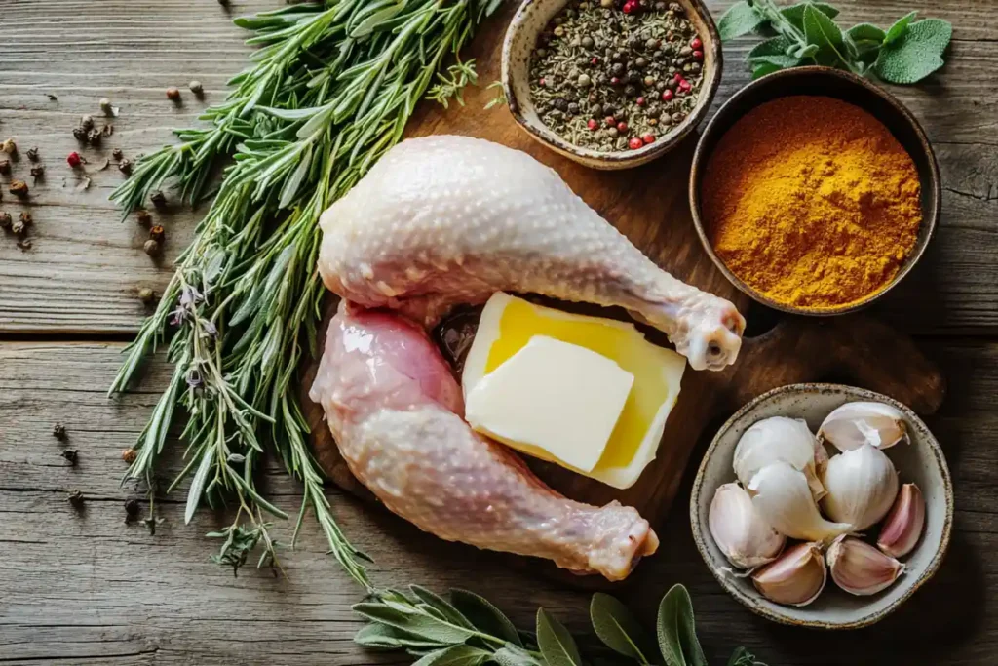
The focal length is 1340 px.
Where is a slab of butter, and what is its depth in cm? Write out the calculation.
Pixel: (605, 341)
Endpoints: (485, 307), (665, 425)
Apparent span = sqrt((665 - 485)^2 + (425 - 307)^2) = 215 px
True span: about 7.7 cm
Distance = focal length * true span / apparent span = 1340 * 7.7 / 215 = 48.0 cm
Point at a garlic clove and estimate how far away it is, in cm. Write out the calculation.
Pixel: (790, 504)
Endpoints: (755, 474), (830, 539)
Apparent span = sqrt((830 - 755)^2 + (539 - 474)^2) = 99 px
True span: about 3.4 cm
Distance = focal length * true span / apparent span = 1340 * 3.4 / 99 = 46.0 cm
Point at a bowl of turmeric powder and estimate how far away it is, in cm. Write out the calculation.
Pixel: (814, 191)
Endpoints: (704, 131), (923, 251)
Apparent span = sqrt((923 - 704)^2 + (251 - 131)^2) = 250 px
True span: about 8.8 cm
Distance = focal length * true span / apparent span = 1340 * 8.8 / 250 = 47.2 cm
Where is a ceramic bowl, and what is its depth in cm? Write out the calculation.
Pixel: (907, 465)
Endpoints: (704, 457), (945, 551)
Apparent span = sqrt((945 - 704)^2 + (551 - 457)^2) = 259 px
True span: about 9.1 cm
Distance = focal length * true span / apparent span = 1340 * 9.1 / 259 = 47.1 cm
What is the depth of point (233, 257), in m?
0.49
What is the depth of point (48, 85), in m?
0.52
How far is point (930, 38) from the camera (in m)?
0.49
